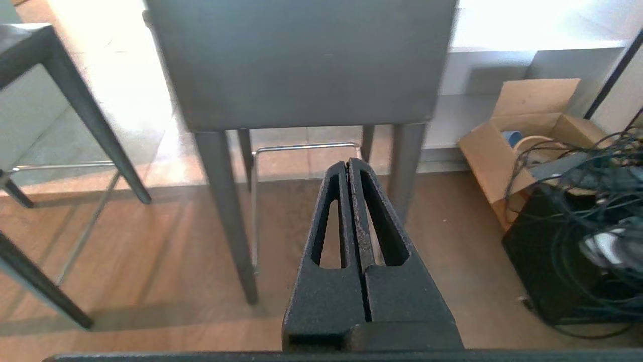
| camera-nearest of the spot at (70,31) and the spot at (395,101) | The spot at (395,101) |
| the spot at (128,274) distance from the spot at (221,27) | 0.79m |
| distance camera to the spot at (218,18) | 0.36m |
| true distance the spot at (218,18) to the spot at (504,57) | 1.24m |
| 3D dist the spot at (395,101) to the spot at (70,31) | 2.54m |
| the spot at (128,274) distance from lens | 0.88m |
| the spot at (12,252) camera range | 0.58m |
